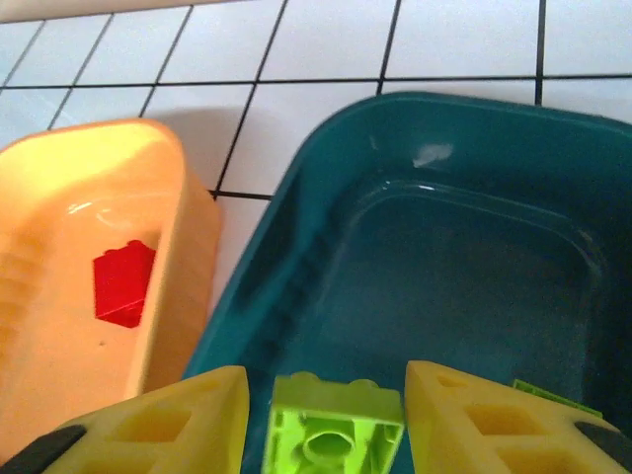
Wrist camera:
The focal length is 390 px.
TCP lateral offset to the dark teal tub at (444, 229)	2.7 in to the right
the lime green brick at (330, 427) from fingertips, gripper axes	0.1 in to the right; 0.3 in down; 0.2 in back
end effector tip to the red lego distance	6.8 in
